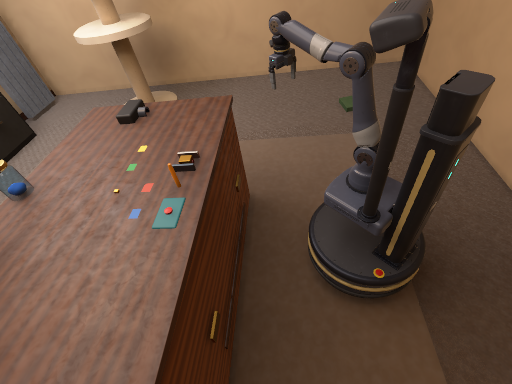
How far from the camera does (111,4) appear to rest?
254.6cm

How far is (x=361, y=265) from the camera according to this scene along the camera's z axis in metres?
1.29

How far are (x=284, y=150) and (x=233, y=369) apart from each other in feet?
5.53

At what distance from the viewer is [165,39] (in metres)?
3.34

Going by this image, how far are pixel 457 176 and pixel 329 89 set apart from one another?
5.492 ft

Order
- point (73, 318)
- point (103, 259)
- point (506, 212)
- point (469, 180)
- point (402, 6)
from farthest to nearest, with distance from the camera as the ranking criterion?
point (469, 180) > point (506, 212) > point (103, 259) > point (73, 318) > point (402, 6)

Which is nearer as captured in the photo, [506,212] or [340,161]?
[506,212]

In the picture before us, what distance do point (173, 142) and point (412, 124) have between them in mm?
2190

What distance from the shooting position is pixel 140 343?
646mm

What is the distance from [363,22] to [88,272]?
3.60 meters

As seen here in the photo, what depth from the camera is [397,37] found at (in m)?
0.58

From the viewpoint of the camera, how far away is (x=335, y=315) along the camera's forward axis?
138.3 centimetres

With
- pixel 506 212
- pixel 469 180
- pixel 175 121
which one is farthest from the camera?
pixel 469 180

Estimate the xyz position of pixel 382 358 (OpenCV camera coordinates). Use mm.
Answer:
(583, 767, 1230)

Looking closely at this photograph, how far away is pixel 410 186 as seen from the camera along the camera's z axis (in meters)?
0.95

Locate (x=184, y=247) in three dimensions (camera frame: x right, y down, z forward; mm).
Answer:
(-220, 171, 823)

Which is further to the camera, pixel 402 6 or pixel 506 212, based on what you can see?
pixel 506 212

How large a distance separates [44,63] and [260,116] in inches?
126.19

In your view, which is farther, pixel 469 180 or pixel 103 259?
pixel 469 180

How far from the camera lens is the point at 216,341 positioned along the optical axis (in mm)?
1080

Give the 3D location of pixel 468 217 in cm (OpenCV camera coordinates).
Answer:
(134.4, 16.1, 169.0)

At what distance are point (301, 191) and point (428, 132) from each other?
1.24 metres

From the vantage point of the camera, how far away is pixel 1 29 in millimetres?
3105
